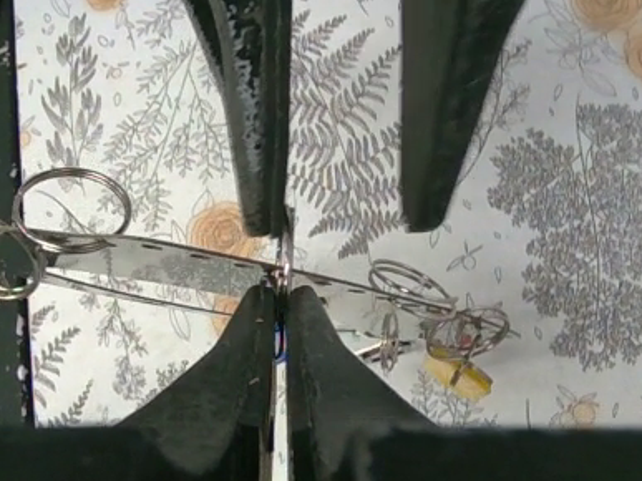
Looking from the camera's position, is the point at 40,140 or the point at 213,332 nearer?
the point at 213,332

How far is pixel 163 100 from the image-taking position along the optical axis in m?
0.400

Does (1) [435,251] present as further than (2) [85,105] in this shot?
No

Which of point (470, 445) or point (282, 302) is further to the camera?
point (282, 302)

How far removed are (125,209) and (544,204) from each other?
215mm

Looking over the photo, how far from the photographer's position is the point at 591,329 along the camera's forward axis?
344mm

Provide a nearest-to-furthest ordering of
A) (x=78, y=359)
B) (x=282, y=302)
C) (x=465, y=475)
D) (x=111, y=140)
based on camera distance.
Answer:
1. (x=465, y=475)
2. (x=282, y=302)
3. (x=78, y=359)
4. (x=111, y=140)

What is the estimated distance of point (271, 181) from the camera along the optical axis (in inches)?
4.86

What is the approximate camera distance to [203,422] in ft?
0.263

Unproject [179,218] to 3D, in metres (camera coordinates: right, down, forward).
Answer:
(-0.077, -0.012, 0.383)

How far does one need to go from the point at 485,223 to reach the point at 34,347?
0.245 metres

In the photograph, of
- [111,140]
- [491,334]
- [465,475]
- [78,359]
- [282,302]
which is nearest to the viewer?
[465,475]

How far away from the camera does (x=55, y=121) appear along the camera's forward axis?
40.6 centimetres

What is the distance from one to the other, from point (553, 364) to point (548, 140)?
0.364 ft

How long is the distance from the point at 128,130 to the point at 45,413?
159 mm

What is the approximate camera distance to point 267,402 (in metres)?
0.087

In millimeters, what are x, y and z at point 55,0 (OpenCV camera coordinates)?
(-163, -147, 424)

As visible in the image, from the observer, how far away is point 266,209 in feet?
0.415

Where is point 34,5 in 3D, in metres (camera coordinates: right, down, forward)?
(-0.177, -0.144, 0.425)

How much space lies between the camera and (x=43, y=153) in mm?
403

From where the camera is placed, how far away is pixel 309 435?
0.075 meters

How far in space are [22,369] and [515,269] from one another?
26.0cm
